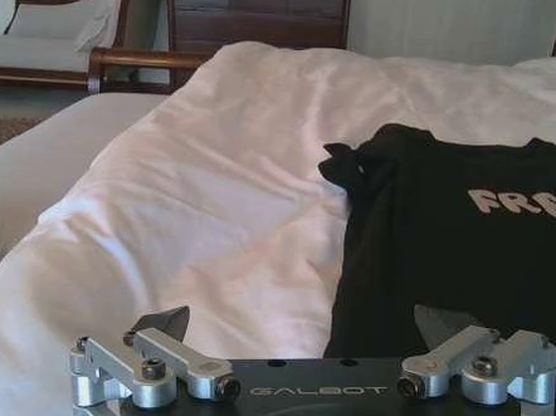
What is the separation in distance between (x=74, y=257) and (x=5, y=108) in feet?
10.451

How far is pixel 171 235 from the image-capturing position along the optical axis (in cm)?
45.3

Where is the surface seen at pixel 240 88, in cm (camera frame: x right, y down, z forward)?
(-7.5, -24.3, 100.4)

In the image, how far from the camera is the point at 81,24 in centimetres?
338.5

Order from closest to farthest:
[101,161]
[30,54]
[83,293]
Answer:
[83,293]
[101,161]
[30,54]

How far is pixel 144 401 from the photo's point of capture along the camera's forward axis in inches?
4.92

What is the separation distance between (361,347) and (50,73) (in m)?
3.157

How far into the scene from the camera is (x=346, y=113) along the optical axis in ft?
2.909

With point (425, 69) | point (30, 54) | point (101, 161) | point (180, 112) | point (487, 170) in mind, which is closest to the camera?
point (101, 161)

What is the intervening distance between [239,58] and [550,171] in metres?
0.988

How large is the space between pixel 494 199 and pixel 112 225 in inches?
16.15

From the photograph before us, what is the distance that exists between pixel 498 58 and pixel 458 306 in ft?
12.229

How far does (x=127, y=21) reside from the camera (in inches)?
114.12

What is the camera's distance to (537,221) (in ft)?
1.690

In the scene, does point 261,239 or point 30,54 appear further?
point 30,54

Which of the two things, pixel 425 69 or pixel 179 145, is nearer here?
pixel 179 145

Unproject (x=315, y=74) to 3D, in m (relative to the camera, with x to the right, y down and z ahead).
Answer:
(0.096, -0.345, 1.276)

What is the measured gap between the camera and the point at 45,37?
11.279ft

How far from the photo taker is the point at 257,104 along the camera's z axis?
35.83 inches

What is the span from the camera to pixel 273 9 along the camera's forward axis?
3.057 meters

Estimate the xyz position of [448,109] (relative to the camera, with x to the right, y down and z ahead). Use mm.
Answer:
(341, -197, 990)

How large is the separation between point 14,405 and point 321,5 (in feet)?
10.276

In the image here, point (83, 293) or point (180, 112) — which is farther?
point (180, 112)
